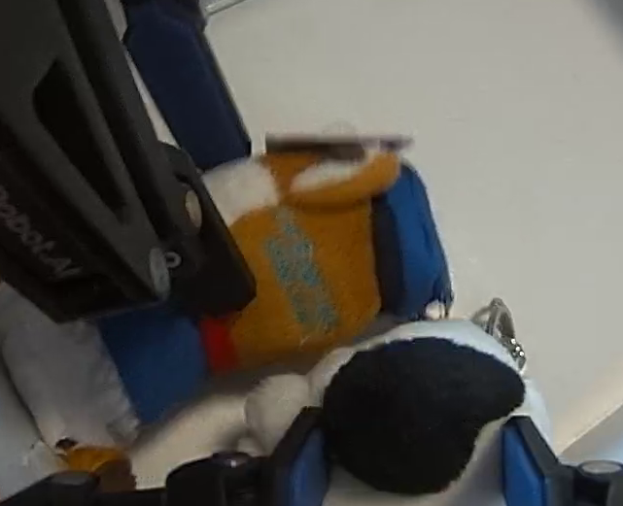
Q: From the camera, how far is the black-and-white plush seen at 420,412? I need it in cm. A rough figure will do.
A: around 13 cm
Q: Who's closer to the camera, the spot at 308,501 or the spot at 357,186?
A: the spot at 308,501
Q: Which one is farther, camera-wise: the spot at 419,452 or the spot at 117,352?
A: the spot at 117,352
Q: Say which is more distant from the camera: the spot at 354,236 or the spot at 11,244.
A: the spot at 354,236
